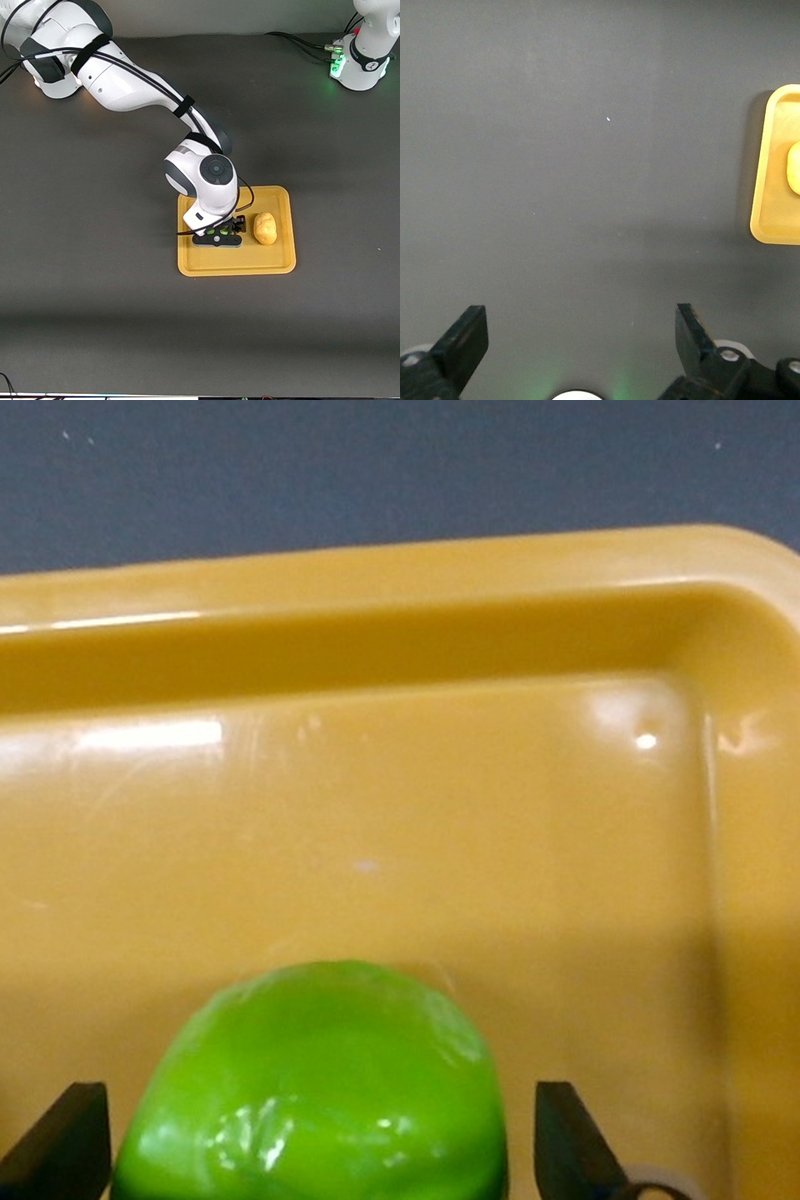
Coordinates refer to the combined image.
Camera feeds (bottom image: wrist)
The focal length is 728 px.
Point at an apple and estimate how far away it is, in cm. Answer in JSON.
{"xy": [315, 1120], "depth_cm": 11.5}
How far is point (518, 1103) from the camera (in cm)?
17.9
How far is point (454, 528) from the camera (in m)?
0.180
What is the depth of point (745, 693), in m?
0.166
